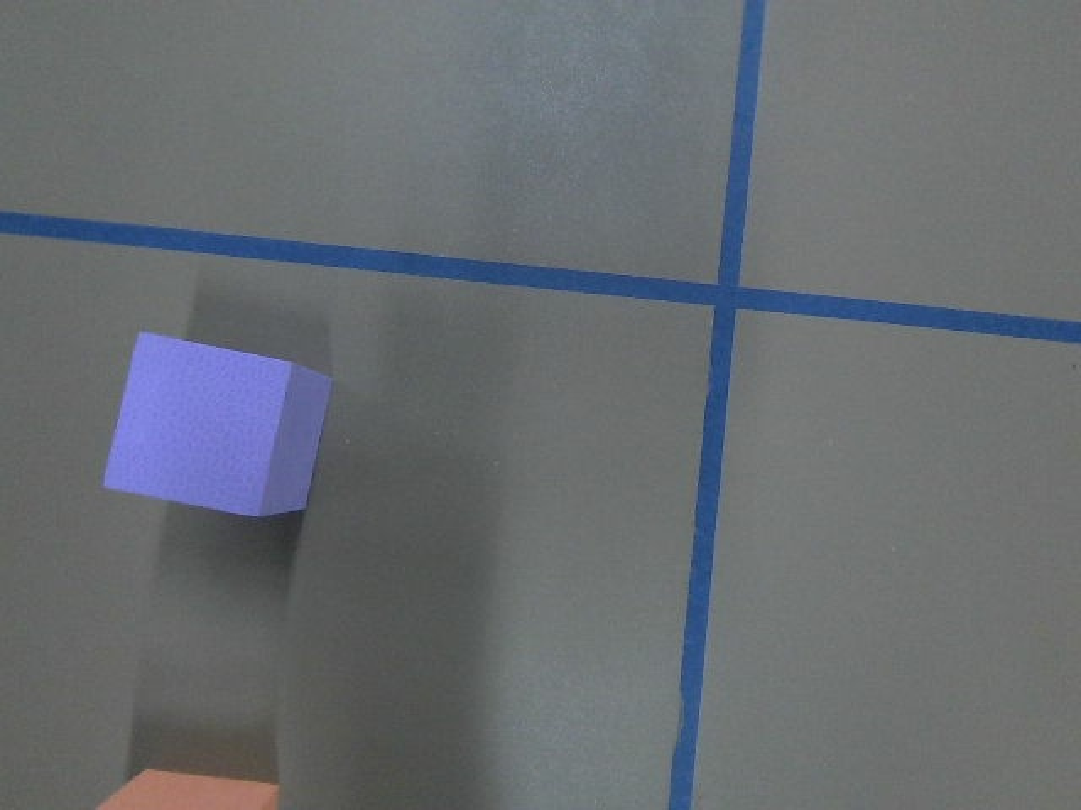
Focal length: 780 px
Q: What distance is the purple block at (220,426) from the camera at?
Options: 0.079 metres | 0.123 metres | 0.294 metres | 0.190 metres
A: 0.294 metres
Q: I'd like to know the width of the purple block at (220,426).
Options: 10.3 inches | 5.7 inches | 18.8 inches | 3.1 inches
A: 3.1 inches
